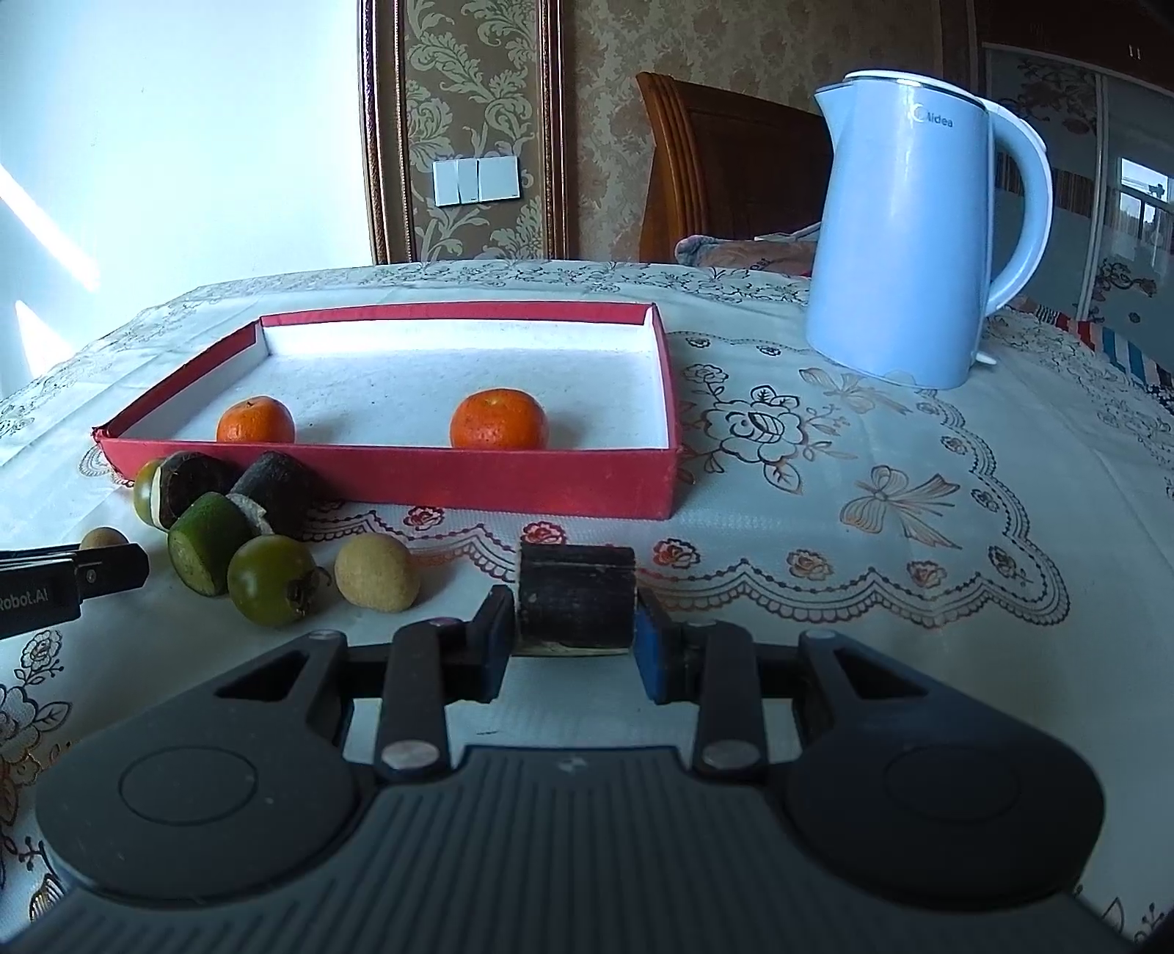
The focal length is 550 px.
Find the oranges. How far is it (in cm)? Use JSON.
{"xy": [499, 420], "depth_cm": 23.3}
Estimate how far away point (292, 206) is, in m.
0.832
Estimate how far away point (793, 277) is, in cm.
60.0
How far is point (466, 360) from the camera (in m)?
0.364
